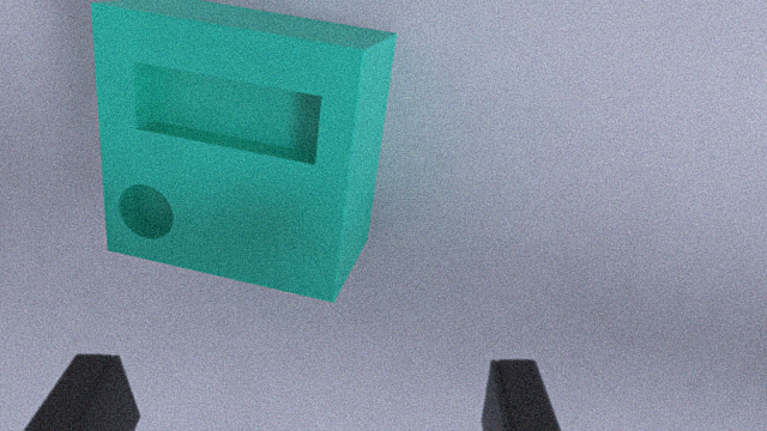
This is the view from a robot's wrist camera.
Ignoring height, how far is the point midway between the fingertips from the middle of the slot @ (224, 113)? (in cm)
around 6 centimetres
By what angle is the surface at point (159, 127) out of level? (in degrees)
around 87 deg
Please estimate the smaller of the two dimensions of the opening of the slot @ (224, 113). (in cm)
around 2 centimetres
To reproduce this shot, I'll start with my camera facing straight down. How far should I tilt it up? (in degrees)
around 25 deg
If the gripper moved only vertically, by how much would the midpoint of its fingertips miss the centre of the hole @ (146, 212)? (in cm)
around 8 centimetres
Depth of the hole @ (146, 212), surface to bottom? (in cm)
around 1 centimetre
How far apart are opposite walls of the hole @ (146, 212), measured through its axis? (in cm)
around 2 centimetres
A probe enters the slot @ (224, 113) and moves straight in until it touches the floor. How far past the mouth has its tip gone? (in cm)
around 1 centimetre
